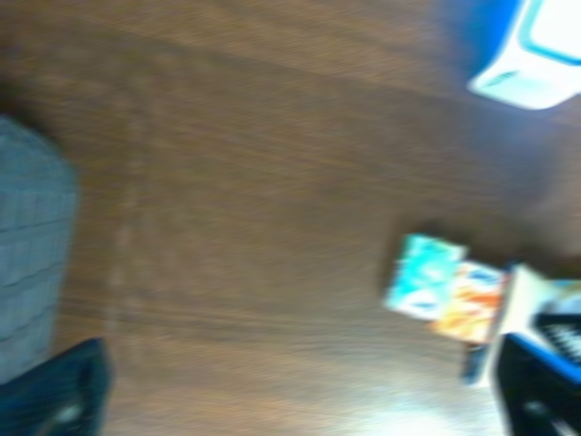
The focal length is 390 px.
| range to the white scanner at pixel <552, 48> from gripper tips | 36.9 centimetres |
